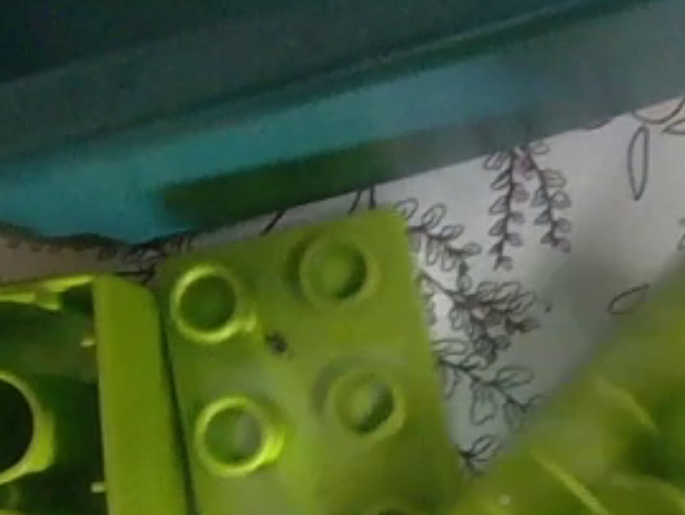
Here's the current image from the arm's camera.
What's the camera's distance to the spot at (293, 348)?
About 11.9 cm
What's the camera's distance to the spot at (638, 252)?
About 12.3 cm
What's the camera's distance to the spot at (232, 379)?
About 11.9 cm
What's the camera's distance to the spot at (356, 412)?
About 11.7 cm
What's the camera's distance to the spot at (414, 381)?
About 11.7 cm
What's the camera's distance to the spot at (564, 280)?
About 12.5 cm
